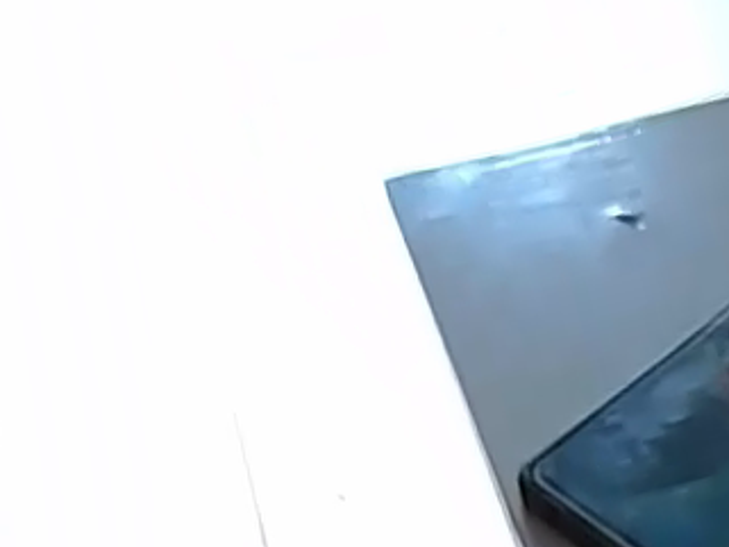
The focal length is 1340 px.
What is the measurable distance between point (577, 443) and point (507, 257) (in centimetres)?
13.7

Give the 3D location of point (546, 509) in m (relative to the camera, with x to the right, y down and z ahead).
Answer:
(0.060, 0.078, 0.435)

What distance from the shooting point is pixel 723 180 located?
66.7 cm

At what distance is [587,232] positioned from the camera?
1.844 feet

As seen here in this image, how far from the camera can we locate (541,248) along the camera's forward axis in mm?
565

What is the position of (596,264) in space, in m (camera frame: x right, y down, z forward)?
(0.100, -0.004, 0.569)

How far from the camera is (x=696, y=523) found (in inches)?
16.48

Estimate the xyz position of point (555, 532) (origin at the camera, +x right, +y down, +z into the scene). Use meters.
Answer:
(0.062, 0.085, 0.433)

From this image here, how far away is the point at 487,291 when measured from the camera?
22.46 inches

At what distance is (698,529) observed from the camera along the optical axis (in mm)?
417

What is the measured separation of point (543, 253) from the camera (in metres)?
0.566

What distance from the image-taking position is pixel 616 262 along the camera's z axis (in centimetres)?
57.2

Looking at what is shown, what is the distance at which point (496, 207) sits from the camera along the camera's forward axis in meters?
0.578
